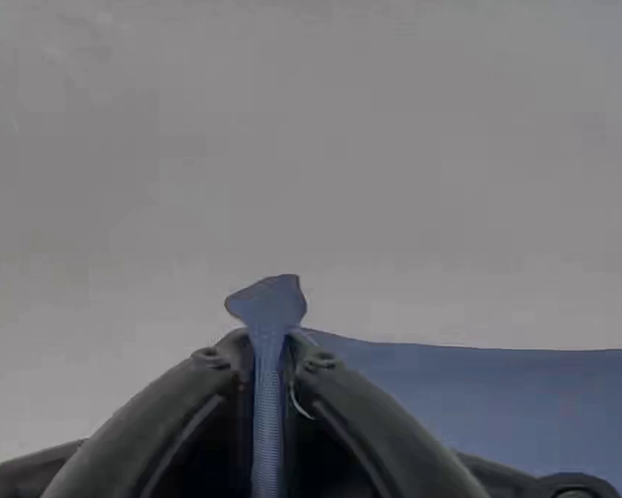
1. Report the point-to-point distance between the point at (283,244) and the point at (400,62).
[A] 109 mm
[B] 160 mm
B
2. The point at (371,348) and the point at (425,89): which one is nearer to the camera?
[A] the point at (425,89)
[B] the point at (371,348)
B
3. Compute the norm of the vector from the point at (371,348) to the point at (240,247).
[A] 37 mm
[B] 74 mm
B
